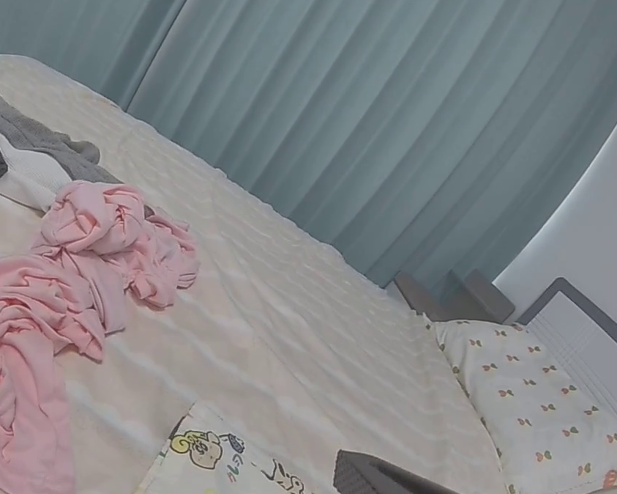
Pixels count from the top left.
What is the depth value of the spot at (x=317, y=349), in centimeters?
It's roughly 60.5 centimeters from the lens.
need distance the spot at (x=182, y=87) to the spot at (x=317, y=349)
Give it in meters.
About 1.113 meters apart.
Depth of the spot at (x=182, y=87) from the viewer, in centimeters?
Somewhere near 129.3 centimeters.
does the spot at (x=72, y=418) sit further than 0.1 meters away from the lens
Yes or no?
Yes.
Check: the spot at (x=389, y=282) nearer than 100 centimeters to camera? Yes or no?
No.
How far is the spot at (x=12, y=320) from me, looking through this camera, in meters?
Looks like 0.213 meters.
